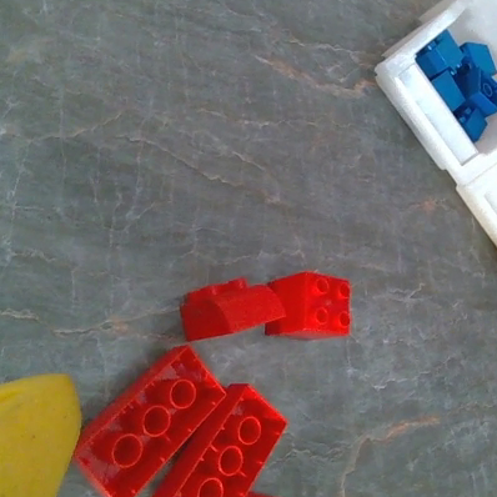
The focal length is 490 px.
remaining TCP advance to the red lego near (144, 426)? 7.8 cm
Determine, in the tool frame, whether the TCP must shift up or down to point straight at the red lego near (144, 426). Down
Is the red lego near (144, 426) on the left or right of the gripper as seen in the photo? Left
